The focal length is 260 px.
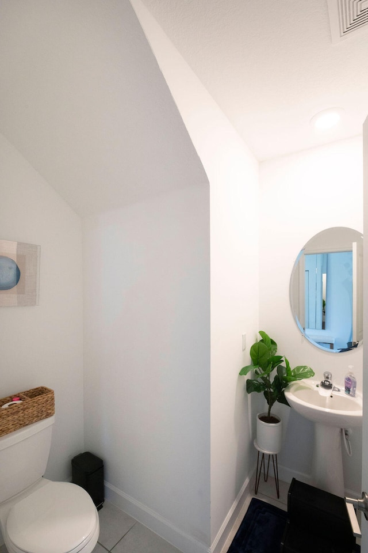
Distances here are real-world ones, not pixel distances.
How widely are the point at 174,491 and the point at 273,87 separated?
232 centimetres

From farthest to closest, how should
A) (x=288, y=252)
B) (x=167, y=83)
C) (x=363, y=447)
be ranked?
(x=288, y=252), (x=167, y=83), (x=363, y=447)

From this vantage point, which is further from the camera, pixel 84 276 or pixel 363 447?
pixel 84 276

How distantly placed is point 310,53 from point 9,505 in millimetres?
2614

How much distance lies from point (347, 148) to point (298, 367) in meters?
1.57

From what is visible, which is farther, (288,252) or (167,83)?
(288,252)

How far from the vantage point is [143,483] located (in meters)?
1.65

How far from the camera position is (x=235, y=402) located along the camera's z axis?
171cm

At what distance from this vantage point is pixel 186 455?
1464mm

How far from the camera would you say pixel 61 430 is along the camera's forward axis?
1.86m

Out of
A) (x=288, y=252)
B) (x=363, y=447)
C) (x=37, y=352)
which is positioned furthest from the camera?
(x=288, y=252)

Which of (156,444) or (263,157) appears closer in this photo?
(156,444)

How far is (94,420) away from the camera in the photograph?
195 cm

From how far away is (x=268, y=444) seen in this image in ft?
6.00

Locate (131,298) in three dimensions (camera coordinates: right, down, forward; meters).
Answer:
(-0.34, 0.14, 1.70)

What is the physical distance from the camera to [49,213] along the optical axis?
1824mm

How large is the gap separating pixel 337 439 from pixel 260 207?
1.74 m

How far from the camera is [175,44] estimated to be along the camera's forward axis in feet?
3.82

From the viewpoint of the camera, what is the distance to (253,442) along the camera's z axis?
1.98 metres

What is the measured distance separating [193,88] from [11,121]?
1.04m

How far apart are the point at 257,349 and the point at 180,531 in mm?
1145

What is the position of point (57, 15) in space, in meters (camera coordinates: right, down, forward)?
(-0.47, -0.98, 0.97)

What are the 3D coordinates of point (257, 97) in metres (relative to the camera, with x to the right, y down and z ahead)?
(0.42, -1.01, 1.47)
